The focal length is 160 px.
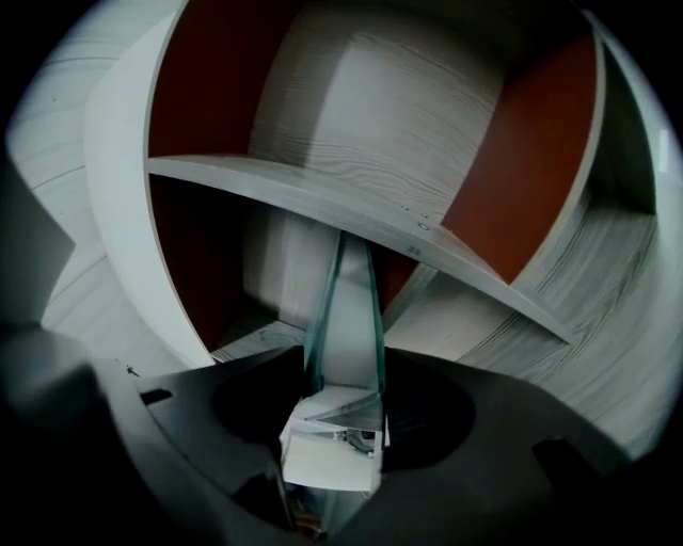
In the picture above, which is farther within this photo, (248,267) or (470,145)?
(248,267)

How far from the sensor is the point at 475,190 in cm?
12.8

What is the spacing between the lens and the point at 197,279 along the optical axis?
0.571ft

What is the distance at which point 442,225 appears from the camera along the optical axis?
0.18 metres

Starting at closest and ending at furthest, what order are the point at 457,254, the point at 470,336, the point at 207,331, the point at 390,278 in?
the point at 457,254, the point at 390,278, the point at 207,331, the point at 470,336

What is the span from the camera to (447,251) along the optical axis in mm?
72

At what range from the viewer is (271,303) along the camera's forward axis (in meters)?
0.32

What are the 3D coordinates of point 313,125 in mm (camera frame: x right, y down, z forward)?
(-32, -166, 146)

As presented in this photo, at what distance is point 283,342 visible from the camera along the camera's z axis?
0.31m

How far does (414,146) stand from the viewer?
143 mm

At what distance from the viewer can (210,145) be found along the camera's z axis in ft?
0.36

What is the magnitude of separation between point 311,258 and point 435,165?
8.13 inches

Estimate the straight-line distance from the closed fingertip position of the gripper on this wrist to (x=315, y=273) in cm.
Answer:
16.1

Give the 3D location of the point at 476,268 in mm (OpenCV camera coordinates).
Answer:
(75, -1, 74)

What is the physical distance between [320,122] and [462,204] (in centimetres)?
18.4

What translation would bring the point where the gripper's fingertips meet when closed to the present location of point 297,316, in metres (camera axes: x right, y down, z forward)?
(-0.084, 0.042, 0.215)

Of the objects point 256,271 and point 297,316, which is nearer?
point 256,271

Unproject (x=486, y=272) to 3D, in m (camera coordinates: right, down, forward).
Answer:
(0.084, 0.001, 0.075)

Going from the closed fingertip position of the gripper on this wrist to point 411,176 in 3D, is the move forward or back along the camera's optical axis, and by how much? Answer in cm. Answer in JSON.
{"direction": "forward", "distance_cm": 5.5}

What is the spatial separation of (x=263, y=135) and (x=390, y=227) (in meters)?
0.21

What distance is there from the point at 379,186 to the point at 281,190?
0.469 ft

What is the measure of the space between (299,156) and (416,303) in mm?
279

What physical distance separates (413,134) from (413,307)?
0.828 feet

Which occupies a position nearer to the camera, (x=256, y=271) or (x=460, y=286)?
(x=460, y=286)

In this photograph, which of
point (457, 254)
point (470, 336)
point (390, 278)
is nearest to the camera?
point (457, 254)

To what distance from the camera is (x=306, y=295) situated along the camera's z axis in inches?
11.23

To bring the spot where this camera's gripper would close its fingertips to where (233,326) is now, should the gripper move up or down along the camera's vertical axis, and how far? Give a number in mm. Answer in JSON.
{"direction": "down", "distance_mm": 65}
